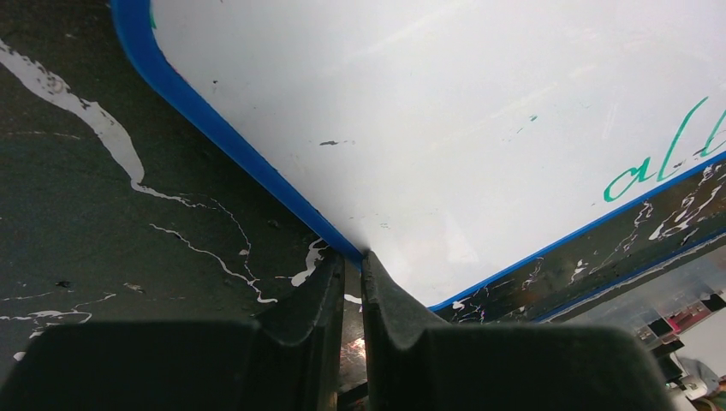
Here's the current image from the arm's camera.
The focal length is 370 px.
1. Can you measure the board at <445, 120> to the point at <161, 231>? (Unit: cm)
About 9.0 cm apart.
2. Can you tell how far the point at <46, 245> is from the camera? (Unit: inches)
About 3.9 in from the camera.
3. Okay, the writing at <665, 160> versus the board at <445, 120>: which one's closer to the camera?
The board sits closer.
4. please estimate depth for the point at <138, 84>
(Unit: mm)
Close to 76 mm.
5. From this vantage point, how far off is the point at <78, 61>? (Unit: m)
Maybe 0.069 m.
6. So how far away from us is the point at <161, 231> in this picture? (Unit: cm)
10.8 cm.
